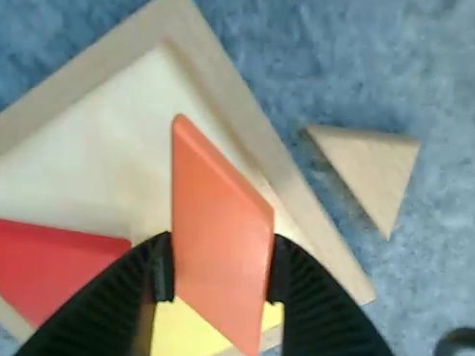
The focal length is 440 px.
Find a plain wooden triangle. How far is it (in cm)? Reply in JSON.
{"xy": [368, 171], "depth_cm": 13.3}
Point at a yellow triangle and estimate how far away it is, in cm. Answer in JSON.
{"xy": [189, 343], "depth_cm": 16.0}
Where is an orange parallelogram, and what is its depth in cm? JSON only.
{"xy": [219, 233], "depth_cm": 11.0}
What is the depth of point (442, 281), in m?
0.158
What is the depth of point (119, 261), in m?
0.107
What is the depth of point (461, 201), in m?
0.146
